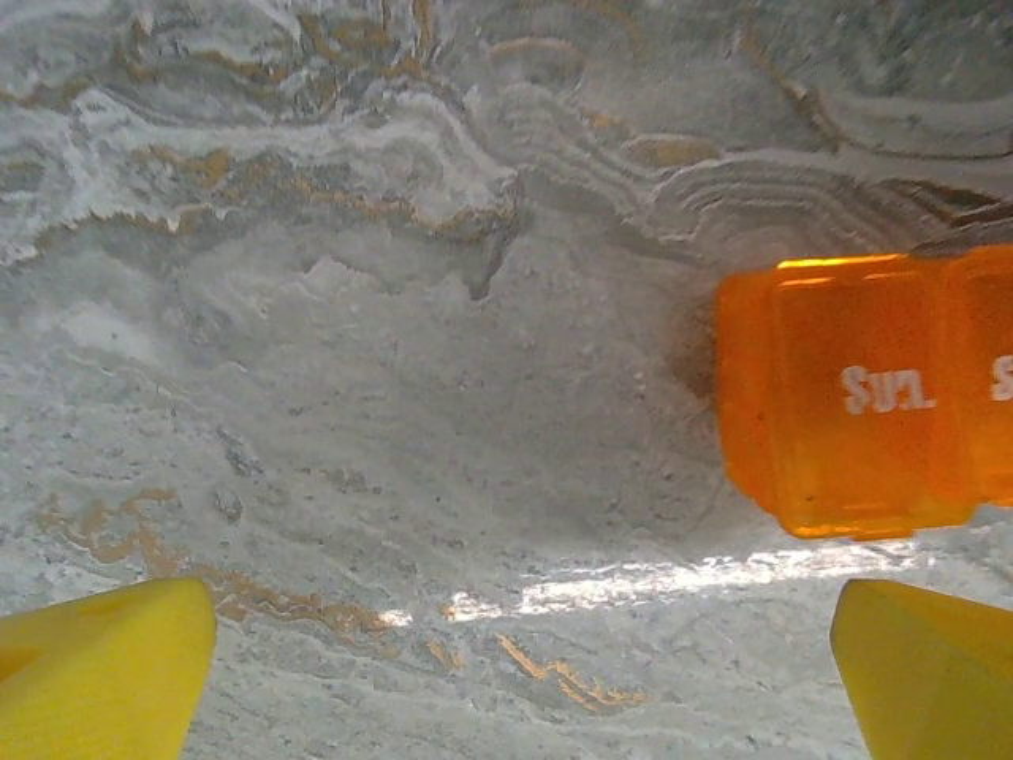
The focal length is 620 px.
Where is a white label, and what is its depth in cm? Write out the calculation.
Pixel: (895, 388)
Endpoints: (846, 390), (923, 390)
Size in pixels = 923 − 846 = 77 px
Real size ≈ 1.1 cm
Distance = focal length × real size ÷ size in pixels = 620 × 1.1 ÷ 77 = 8.9 cm
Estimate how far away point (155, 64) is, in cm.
10.6
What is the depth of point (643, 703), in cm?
12.8
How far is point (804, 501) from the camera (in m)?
0.089
